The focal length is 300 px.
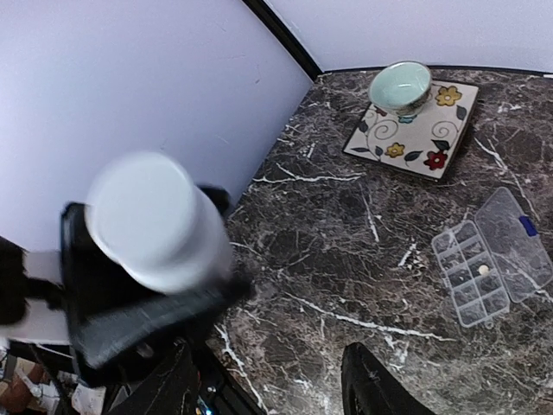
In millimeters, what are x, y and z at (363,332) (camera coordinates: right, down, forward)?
(129, 169, 365)

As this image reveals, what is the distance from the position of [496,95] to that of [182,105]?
0.624 meters

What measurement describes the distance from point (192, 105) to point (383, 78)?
1.337ft

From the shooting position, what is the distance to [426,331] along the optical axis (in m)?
0.311

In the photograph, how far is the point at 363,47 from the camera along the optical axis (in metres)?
0.603

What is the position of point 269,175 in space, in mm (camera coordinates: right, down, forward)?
(1, -75, 670)

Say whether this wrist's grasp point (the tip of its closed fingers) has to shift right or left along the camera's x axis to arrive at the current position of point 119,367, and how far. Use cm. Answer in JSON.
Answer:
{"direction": "left", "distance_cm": 6.6}

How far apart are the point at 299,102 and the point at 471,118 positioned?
0.496 meters

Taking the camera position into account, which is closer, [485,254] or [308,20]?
[485,254]

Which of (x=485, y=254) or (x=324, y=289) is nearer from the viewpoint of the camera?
(x=485, y=254)

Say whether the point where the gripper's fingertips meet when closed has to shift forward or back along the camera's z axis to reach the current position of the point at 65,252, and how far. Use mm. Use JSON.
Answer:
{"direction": "forward", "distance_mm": 35}

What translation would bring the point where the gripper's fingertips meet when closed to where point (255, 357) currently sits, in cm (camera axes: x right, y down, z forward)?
(-2.3, 19.7, 35.9)

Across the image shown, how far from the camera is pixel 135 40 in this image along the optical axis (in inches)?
19.96

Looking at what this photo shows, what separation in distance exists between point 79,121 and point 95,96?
6.0 cm

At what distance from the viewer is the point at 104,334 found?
0.101 m

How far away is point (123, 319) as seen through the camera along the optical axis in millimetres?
99

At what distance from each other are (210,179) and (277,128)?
233mm

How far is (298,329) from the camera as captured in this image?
1.413 feet

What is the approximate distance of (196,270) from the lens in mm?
73

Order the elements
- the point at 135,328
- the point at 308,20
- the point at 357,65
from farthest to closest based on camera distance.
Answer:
the point at 357,65 > the point at 308,20 > the point at 135,328

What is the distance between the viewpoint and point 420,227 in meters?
0.383

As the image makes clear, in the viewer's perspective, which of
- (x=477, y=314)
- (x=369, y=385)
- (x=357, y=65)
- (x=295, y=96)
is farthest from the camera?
(x=295, y=96)

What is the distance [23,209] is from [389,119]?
0.733 m

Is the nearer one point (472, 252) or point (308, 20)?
point (472, 252)

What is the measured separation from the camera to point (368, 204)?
1.516 feet

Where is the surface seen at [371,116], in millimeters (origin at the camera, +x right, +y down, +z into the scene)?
(198, -176, 527)

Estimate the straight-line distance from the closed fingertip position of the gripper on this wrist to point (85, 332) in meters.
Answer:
0.081
